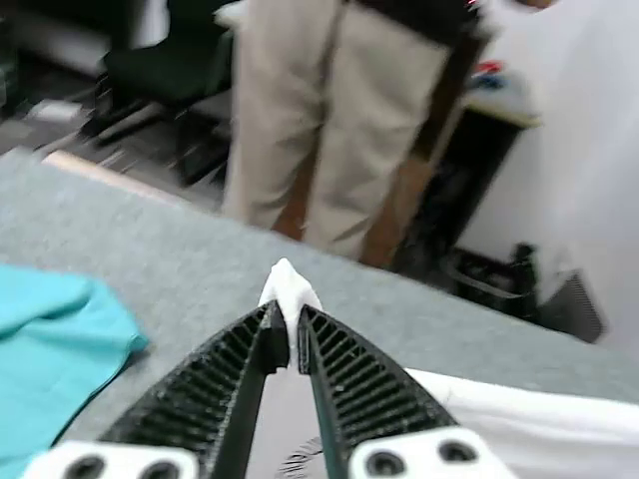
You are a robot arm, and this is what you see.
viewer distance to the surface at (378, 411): 3 inches
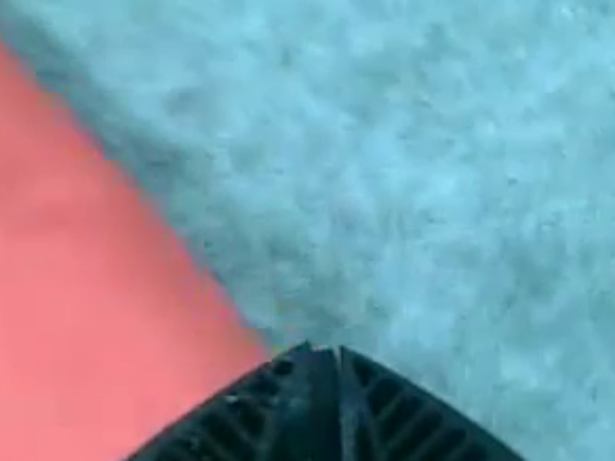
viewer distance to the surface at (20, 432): 7 inches
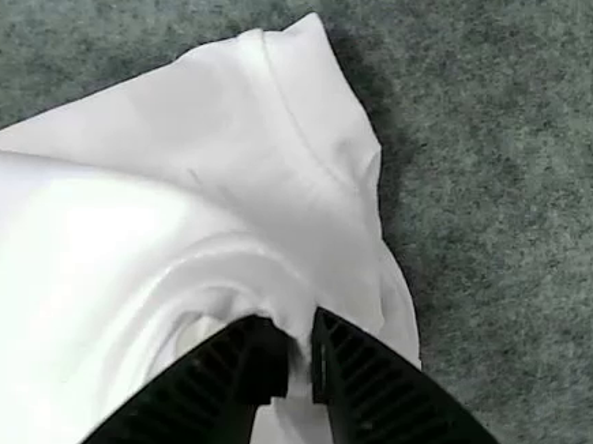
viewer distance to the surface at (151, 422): 4 inches
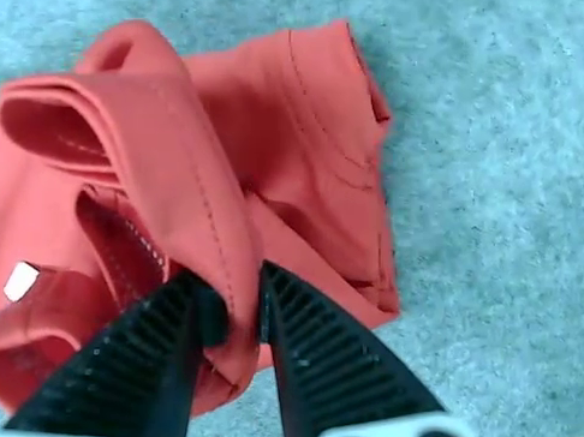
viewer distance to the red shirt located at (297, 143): 9 inches
